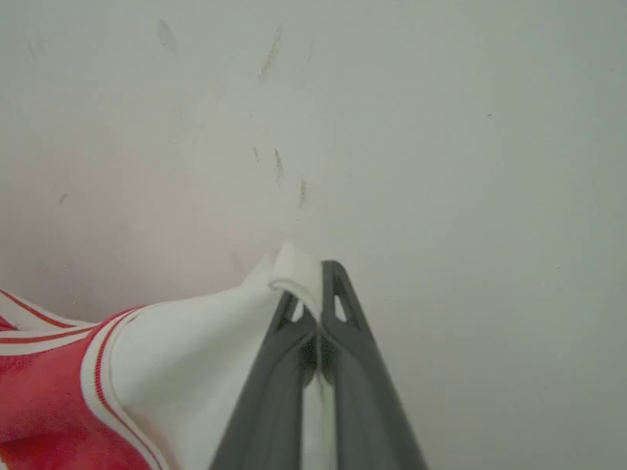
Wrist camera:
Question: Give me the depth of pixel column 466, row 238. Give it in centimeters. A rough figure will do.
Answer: 20 cm

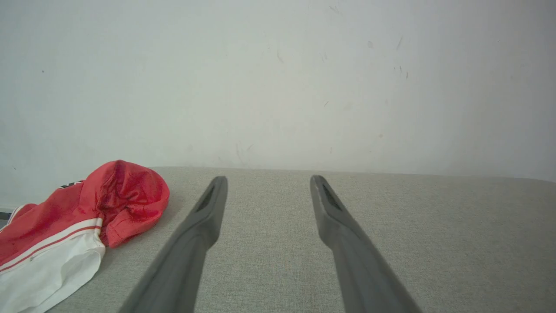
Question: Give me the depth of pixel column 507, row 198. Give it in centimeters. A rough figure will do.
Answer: 37 cm

